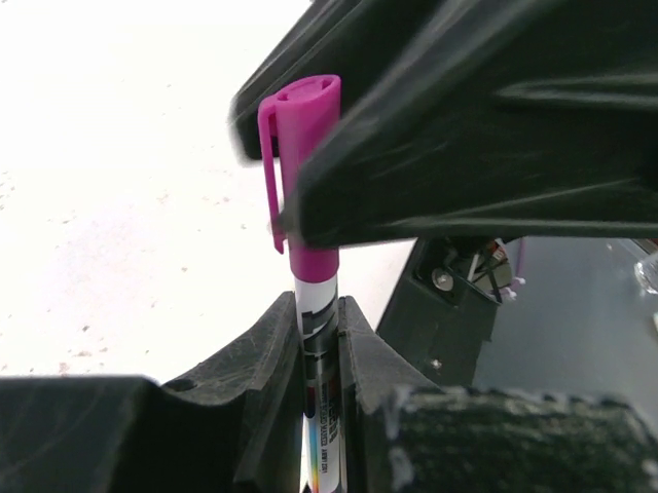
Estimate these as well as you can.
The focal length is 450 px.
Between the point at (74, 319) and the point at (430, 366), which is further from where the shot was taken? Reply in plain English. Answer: Of the point at (430, 366) and the point at (74, 319), the camera is farther from the point at (430, 366).
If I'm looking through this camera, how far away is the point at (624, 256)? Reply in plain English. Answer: From the viewpoint of this photo, the point at (624, 256) is 30.6 in away.
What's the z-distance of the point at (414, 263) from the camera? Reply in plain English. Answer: The estimated depth of the point at (414, 263) from the camera is 21.1 in.
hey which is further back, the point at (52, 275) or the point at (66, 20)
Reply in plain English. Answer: Of the pair the point at (52, 275) and the point at (66, 20), the one farther out is the point at (66, 20).
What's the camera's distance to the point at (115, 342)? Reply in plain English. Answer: Measured from the camera, the point at (115, 342) is 14.1 in away.
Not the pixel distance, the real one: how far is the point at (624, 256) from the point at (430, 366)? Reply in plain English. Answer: Measured point to point, the point at (624, 256) and the point at (430, 366) are 20.7 in apart.
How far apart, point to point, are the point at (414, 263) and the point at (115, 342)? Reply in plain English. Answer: The distance from the point at (414, 263) to the point at (115, 342) is 13.1 in.
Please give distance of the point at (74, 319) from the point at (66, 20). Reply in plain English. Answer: The real-world distance between the point at (74, 319) and the point at (66, 20) is approximately 13.0 in.
